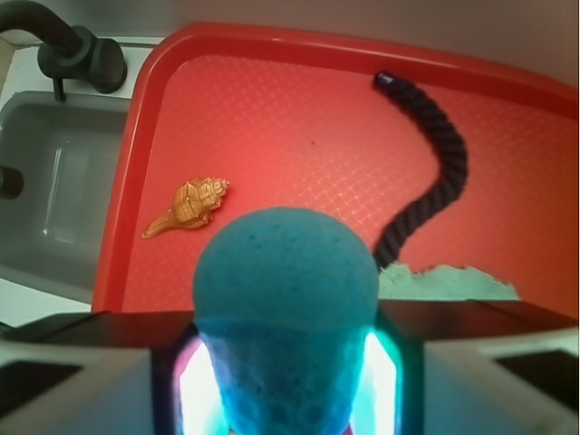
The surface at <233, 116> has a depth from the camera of 9 inches.
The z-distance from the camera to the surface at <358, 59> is 9 inches.
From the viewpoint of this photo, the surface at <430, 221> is 9 inches away.
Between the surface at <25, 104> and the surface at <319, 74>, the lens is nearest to the surface at <319, 74>.
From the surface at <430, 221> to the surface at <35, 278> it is 14 inches.
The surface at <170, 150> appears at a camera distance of 9 inches.
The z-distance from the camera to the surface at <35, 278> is 10 inches.
